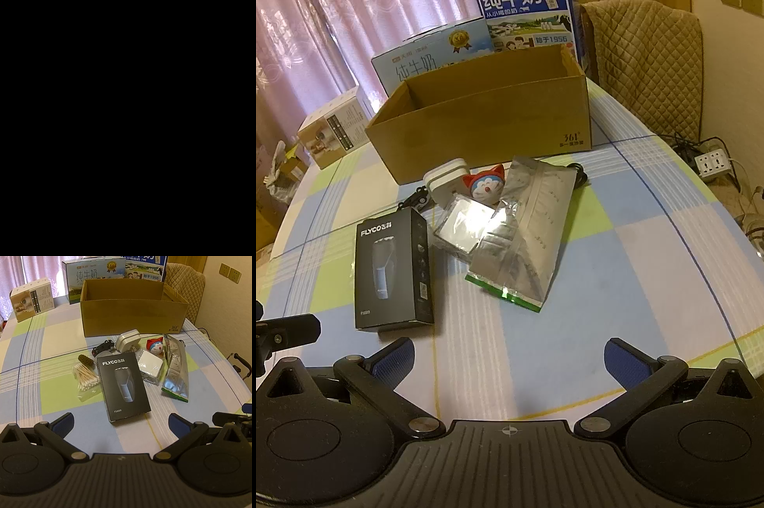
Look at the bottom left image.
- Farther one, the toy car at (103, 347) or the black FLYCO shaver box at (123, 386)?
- the toy car
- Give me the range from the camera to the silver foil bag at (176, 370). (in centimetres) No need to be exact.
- Somewhere near 32 centimetres.
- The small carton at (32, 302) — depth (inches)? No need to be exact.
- About 17 inches from the camera.
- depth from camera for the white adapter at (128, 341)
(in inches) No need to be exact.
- Estimated at 14 inches.
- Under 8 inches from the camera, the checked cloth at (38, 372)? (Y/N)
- N.
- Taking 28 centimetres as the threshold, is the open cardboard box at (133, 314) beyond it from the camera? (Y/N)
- Y.
